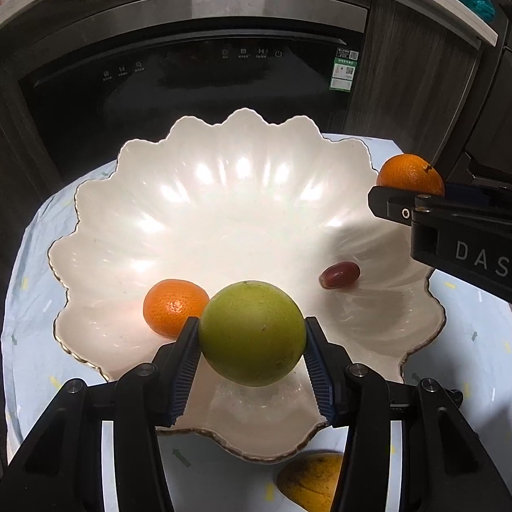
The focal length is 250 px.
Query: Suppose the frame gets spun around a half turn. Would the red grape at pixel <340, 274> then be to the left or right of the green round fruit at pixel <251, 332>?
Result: Left
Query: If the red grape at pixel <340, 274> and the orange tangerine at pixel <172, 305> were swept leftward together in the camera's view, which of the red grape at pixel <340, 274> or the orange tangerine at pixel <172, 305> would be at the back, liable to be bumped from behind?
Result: The red grape
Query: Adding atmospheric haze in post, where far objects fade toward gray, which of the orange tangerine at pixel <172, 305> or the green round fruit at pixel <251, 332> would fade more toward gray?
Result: The orange tangerine
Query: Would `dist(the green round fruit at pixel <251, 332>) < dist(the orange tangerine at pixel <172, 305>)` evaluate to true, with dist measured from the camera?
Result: Yes
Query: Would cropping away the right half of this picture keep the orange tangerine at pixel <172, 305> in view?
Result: Yes
